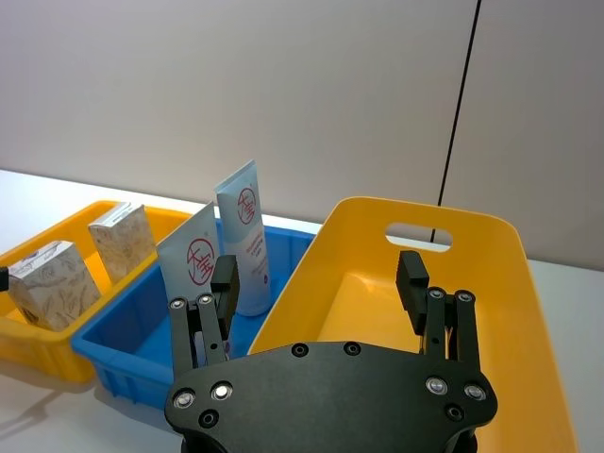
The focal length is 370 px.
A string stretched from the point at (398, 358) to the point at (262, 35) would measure 47.9 cm.
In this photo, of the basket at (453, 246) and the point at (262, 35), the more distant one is the point at (262, 35).
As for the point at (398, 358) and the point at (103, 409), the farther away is the point at (103, 409).
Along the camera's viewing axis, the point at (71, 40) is 59.3 cm out.
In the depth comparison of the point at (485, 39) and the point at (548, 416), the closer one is the point at (548, 416).
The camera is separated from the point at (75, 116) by 67.6 cm.
